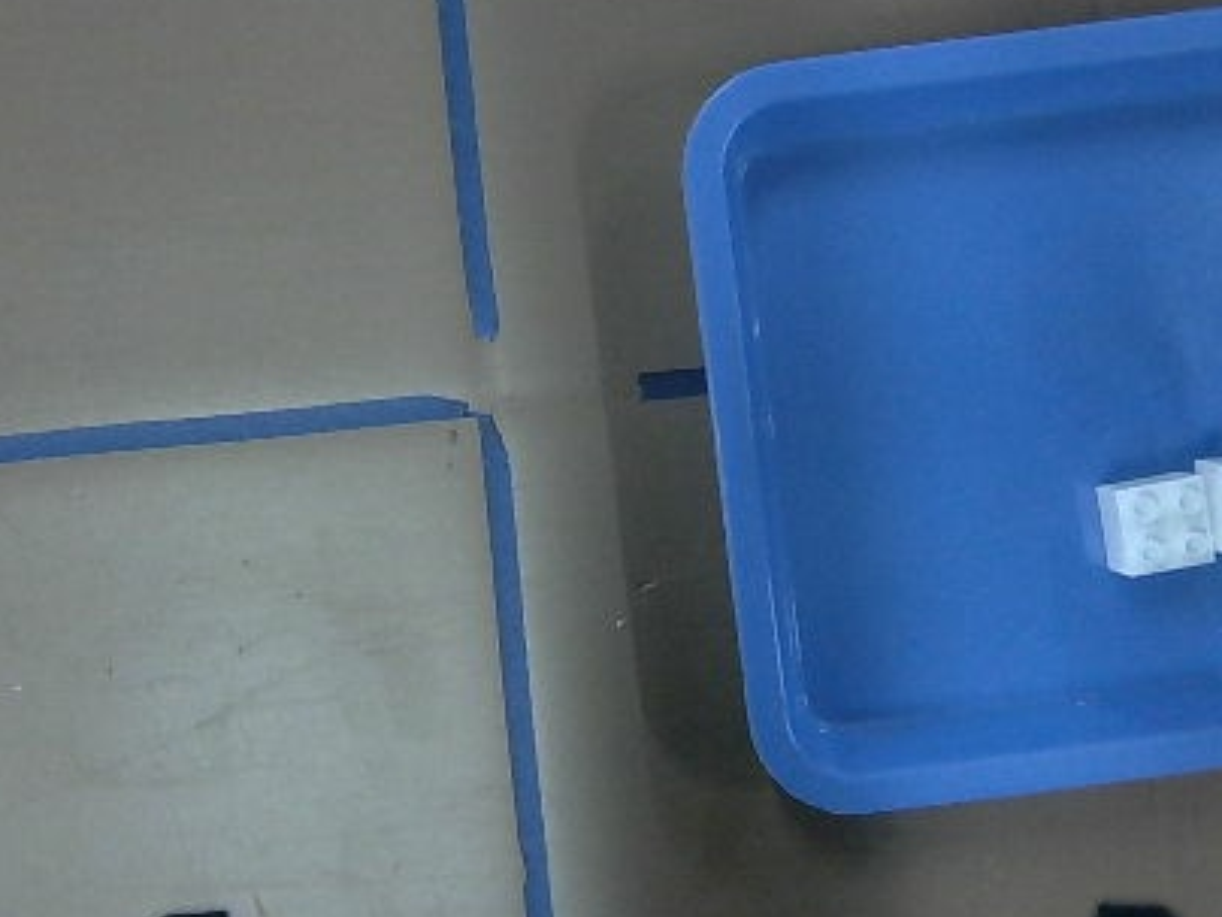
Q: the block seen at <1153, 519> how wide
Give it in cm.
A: about 3.7cm
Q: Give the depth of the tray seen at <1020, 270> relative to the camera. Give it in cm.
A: about 52.2cm
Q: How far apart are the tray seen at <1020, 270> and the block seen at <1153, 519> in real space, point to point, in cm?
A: about 10.2cm
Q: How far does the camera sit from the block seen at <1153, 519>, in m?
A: about 0.505m
